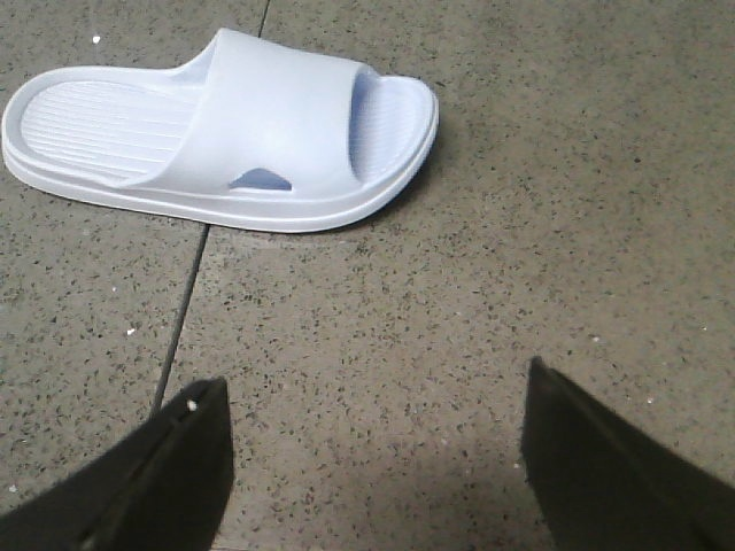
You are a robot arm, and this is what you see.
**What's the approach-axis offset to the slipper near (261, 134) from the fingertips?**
About 184 mm

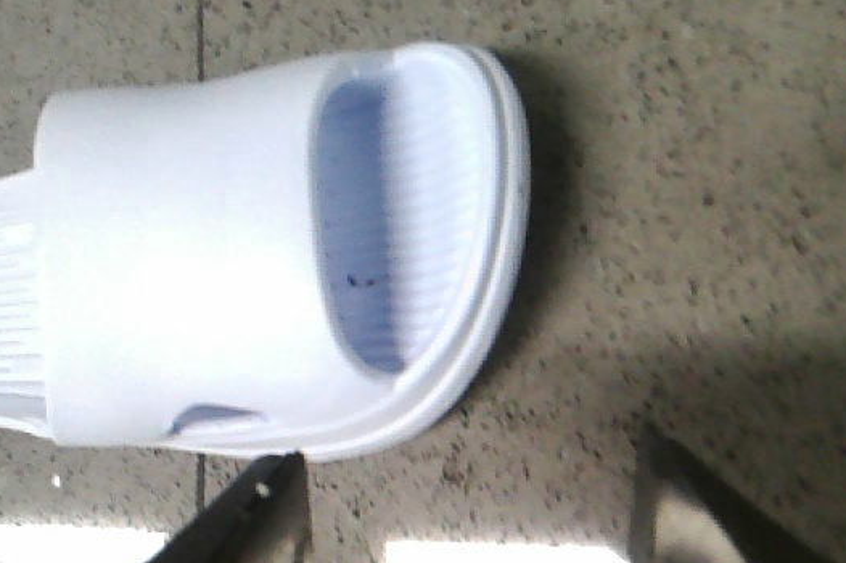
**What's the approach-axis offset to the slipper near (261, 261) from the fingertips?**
About 79 mm

